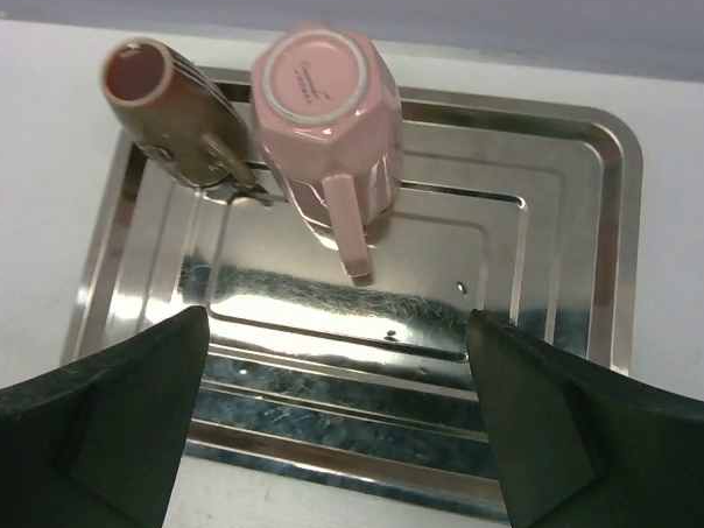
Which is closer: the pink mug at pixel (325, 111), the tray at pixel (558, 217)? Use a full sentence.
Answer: Between the tray at pixel (558, 217) and the pink mug at pixel (325, 111), the nearer to the camera turns out to be the pink mug.
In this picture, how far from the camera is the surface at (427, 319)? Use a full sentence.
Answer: The camera is separated from the surface at (427, 319) by 29.1 centimetres.
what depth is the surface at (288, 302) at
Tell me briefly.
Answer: The surface at (288, 302) is at a depth of 30.0 centimetres.
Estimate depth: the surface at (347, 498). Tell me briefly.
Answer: The surface at (347, 498) is at a depth of 27.5 centimetres.
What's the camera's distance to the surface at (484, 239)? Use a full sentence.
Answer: Relative to the camera, the surface at (484, 239) sits at a depth of 29.7 centimetres.
